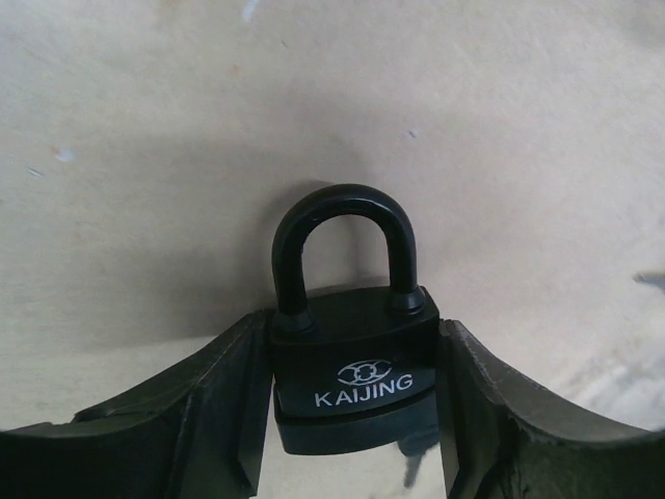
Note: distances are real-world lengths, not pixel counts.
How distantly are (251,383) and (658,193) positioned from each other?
0.191 meters

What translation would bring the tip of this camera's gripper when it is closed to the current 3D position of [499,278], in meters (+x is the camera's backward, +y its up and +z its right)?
(-0.033, 0.014, 0.062)

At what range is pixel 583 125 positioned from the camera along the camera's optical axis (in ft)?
0.504

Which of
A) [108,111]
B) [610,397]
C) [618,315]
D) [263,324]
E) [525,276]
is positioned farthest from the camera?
[610,397]

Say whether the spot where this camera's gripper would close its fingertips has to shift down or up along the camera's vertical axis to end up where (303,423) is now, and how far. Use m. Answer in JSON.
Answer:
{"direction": "down", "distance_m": 0.028}

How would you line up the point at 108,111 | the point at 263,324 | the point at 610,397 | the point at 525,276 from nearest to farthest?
the point at 108,111, the point at 263,324, the point at 525,276, the point at 610,397

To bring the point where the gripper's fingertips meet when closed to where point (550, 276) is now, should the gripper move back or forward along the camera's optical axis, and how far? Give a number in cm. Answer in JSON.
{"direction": "forward", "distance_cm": 4.2}

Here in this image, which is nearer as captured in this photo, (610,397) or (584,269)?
(584,269)

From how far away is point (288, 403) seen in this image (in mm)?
136

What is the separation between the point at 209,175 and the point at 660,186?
189 millimetres

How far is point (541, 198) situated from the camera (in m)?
0.165

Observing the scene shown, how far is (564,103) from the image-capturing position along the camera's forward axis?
0.146m

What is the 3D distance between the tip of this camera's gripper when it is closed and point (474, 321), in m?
0.068

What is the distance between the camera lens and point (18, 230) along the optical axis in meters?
0.117

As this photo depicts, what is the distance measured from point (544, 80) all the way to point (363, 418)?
124 millimetres

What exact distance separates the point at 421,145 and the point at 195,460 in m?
0.104

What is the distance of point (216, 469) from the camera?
91 mm

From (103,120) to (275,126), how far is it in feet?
0.132

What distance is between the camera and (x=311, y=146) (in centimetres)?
12.8

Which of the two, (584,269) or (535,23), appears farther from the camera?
(584,269)

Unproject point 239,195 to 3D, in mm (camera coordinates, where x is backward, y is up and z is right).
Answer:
(-129, 15, -26)

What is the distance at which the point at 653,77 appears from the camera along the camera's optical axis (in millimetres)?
152

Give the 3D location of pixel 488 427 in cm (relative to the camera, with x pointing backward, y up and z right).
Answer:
(-7.7, -3.2, 2.8)

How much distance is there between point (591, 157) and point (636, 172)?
3.0 centimetres

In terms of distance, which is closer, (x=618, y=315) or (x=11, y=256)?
(x=11, y=256)

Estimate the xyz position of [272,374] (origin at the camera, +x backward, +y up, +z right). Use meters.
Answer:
(-0.135, -0.037, -0.017)

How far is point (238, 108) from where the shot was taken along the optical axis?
11.7 centimetres
